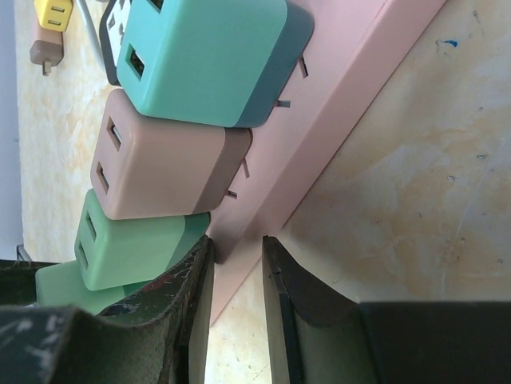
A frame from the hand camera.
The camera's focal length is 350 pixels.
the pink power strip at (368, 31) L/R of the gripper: right
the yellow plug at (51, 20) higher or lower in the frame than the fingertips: higher
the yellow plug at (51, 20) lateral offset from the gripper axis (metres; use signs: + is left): 0.21
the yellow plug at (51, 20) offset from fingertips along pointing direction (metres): 0.29
